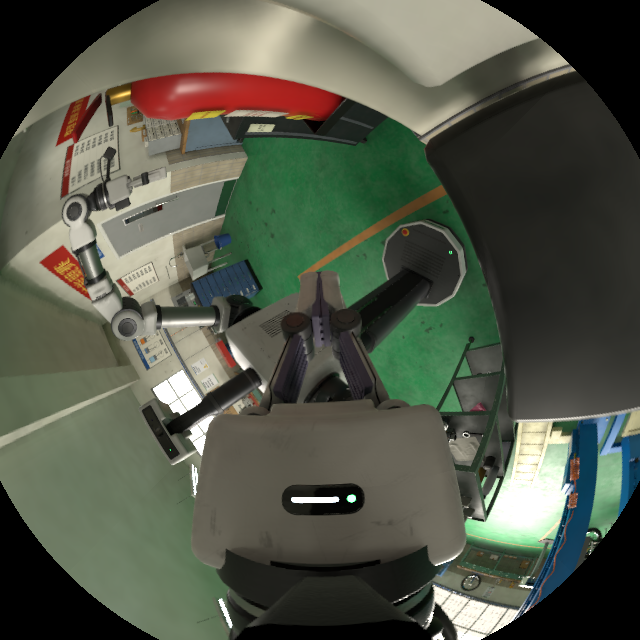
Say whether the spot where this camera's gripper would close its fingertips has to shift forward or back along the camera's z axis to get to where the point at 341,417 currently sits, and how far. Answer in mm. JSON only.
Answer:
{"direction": "back", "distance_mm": 81}

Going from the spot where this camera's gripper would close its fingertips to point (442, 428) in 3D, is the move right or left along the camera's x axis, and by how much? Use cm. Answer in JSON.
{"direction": "right", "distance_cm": 3.4}

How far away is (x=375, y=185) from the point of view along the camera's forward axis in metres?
1.373

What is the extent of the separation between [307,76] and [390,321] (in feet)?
2.994

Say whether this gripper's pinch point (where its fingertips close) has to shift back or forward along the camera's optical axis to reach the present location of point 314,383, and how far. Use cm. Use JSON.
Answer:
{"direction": "forward", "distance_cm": 34.7}

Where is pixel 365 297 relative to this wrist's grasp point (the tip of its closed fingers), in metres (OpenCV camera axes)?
(0.222, -0.096, 0.901)

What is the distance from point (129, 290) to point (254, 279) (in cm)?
300.0

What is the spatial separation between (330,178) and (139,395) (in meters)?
6.063

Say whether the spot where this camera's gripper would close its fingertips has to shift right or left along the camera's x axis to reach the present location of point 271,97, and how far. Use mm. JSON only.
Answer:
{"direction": "left", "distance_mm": 72}

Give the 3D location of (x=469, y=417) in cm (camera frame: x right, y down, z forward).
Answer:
(72.5, 47.3, 79.6)

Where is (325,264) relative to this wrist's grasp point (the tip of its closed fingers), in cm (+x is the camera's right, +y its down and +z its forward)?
(5.7, -56.6, 206.9)

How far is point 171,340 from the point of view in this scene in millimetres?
4596

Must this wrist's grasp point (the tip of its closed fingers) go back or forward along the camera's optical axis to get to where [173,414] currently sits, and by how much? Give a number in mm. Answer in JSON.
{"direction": "forward", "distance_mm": 273}

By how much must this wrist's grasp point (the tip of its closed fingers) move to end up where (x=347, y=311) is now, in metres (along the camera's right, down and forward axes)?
(0.013, 0.010, -0.032)

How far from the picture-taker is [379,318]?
0.924 meters

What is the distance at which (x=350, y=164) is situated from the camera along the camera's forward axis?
140.4 cm

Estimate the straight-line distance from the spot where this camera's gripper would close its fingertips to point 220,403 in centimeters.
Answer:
46.6

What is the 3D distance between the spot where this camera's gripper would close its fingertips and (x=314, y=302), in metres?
0.023

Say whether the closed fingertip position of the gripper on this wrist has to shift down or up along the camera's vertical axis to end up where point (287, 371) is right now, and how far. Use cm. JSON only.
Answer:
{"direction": "down", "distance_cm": 3.4}

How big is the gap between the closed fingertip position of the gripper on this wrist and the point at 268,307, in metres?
0.531
